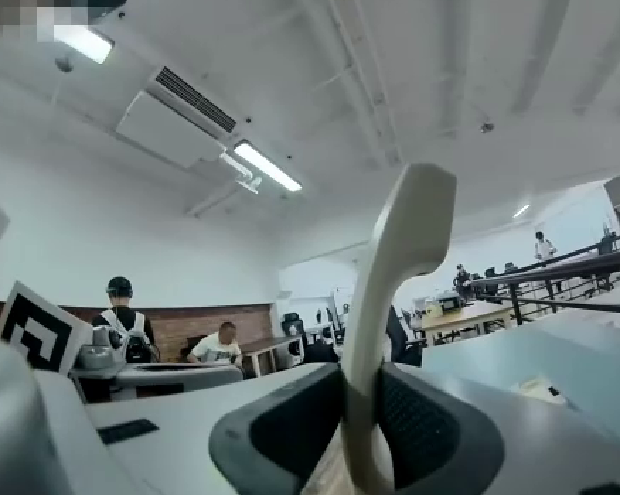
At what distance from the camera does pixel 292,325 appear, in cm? 409.9 centimeters.
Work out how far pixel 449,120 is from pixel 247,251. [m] 4.386 meters.
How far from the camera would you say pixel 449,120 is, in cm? 279.4 centimeters.
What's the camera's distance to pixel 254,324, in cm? 384.5 centimeters.
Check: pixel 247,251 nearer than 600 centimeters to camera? Yes.
